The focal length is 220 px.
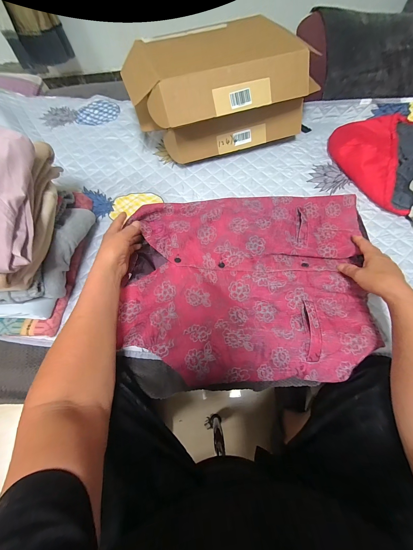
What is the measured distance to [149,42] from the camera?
0.571 metres

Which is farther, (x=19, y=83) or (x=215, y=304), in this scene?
(x=19, y=83)

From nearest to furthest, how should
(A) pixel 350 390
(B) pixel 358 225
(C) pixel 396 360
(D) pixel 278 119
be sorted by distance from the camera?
(C) pixel 396 360 → (A) pixel 350 390 → (B) pixel 358 225 → (D) pixel 278 119

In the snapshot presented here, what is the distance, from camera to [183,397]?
77.7cm

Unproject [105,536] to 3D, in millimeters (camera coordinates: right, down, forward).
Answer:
(-127, 330, 274)

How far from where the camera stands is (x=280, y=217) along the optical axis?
530mm

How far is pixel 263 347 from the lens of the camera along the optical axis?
1.342 feet

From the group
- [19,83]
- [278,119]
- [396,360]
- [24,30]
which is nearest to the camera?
[396,360]

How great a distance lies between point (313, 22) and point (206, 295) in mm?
980

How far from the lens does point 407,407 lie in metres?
0.308

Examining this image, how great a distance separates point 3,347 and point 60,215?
0.303 meters

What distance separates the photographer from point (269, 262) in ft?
1.632

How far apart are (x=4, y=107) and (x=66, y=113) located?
9.77 inches

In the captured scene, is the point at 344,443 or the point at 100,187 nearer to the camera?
the point at 344,443

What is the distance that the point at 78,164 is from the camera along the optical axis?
2.169 ft

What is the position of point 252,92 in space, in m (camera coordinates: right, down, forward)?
(0.109, -0.431, 0.515)

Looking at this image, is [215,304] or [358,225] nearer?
[215,304]

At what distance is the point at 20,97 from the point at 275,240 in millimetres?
1136

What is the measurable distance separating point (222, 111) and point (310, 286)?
446 millimetres

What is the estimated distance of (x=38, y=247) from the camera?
1.302 ft

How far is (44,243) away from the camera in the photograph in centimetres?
41.1

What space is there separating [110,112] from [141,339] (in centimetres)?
80.5

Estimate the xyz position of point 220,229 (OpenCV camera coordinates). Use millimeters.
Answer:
(33, -109, 519)
